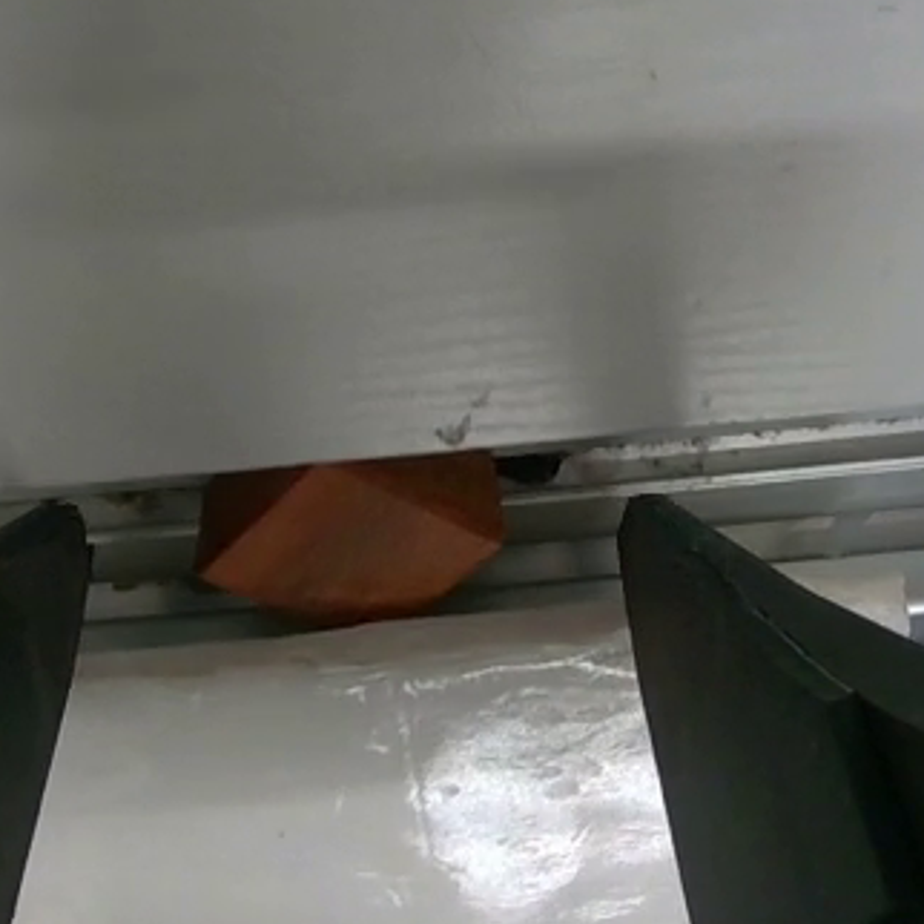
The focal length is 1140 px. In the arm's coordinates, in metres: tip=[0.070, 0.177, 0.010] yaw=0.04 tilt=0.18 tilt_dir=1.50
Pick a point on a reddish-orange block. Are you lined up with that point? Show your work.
Reddish-orange block: at (325, 540)
Where the gripper would land: (353, 522)
Gap right in the picture ~ -0.003 m
Gap up in the picture ~ 0.001 m
Picture right, in the arm's axes = (cos(yaw), sin(yaw)) = (cos(0.04), sin(0.04)) = (0.999, 0.040)
Picture up, in the arm's axes = (-sin(yaw), cos(yaw)) = (-0.040, 0.999)
Move = gap right * picture right + gap up * picture up = -0.003 * (0.999, 0.040) + 0.001 * (-0.040, 0.999) = (-0.003, 0.001) m
Goal = tip + move = (0.070, 0.177) + (-0.003, 0.001) = (0.067, 0.178) m
Distance to move = sqrt((-0.003)**2 + 0.001**2) = 0.003 m
Lined up (within 0.02 m)? 0.003 < 0.02, so yes
